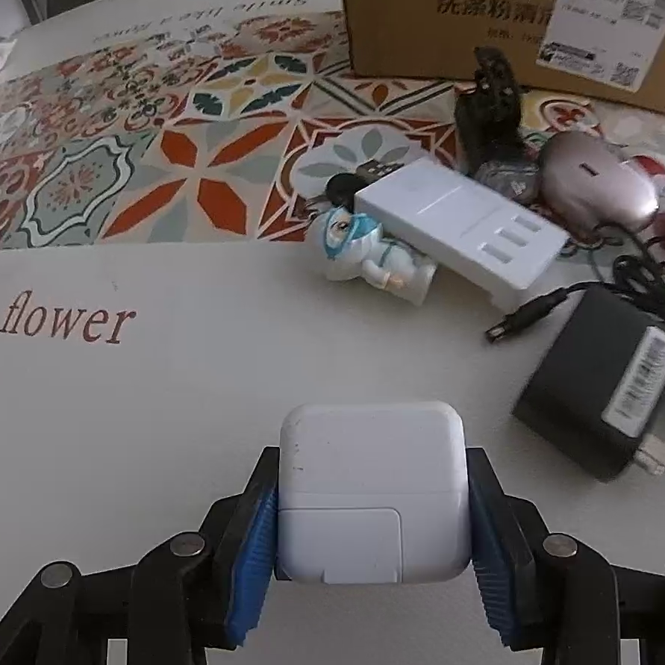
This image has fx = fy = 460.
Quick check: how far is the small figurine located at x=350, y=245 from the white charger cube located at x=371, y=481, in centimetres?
9.0 cm.
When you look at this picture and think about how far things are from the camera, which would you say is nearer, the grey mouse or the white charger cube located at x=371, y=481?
The white charger cube.
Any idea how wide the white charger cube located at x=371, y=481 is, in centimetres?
4.2 cm.
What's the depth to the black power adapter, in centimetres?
12.3 cm.
